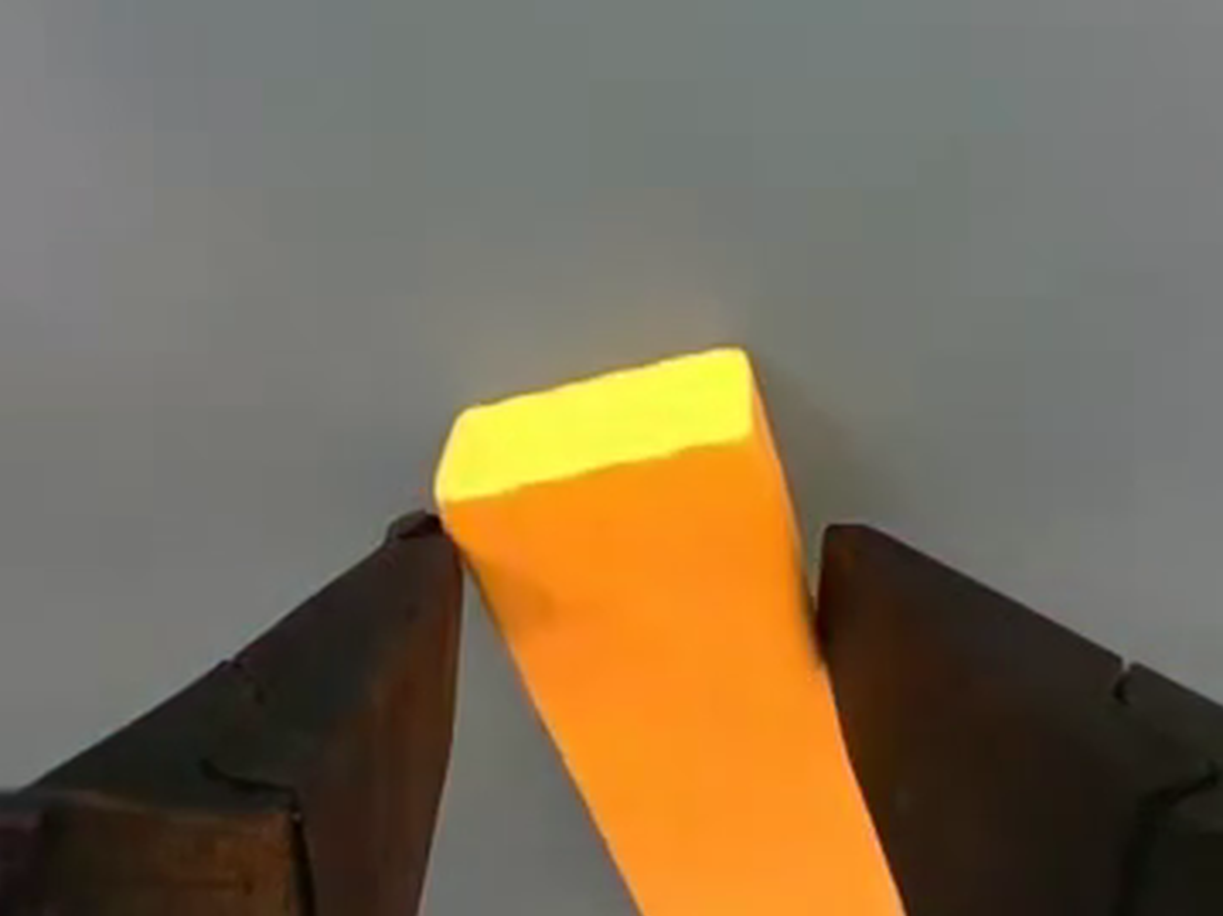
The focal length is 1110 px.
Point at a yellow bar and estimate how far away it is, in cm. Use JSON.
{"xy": [614, 502], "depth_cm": 9.6}
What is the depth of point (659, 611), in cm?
10.1
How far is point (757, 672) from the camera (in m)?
0.10
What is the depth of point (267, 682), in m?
0.07
